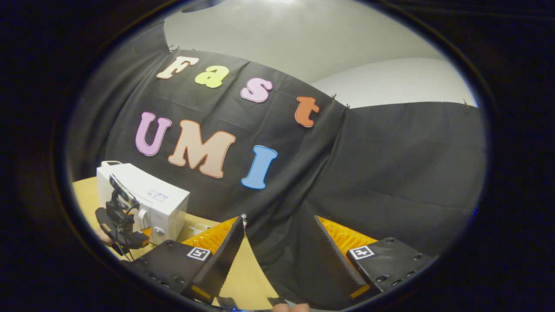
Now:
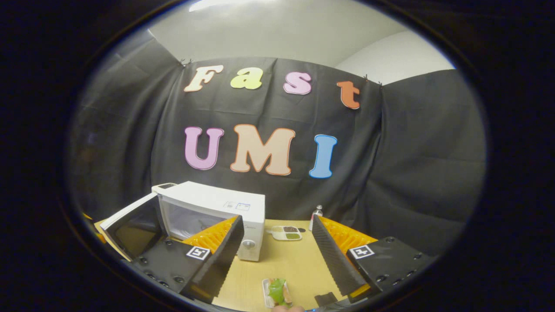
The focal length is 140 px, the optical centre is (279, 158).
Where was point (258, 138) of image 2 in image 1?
[199, 136]
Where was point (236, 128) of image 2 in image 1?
[182, 122]
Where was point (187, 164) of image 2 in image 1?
[135, 147]
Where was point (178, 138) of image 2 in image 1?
[134, 121]
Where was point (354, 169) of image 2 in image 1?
[288, 186]
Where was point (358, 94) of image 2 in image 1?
[316, 112]
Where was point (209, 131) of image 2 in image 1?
[160, 120]
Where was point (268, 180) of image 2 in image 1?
[201, 179]
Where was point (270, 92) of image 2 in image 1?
[227, 94]
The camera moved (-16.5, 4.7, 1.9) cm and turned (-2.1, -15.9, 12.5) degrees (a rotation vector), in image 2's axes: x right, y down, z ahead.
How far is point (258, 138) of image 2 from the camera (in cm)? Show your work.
Same point in image 1: (199, 136)
Lens distortion: too large to triangulate
Estimated depth ≈ 84.5 cm
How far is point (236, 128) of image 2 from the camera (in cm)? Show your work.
Same point in image 1: (182, 122)
Lens distortion: too large to triangulate
Estimated depth ≈ 83.1 cm
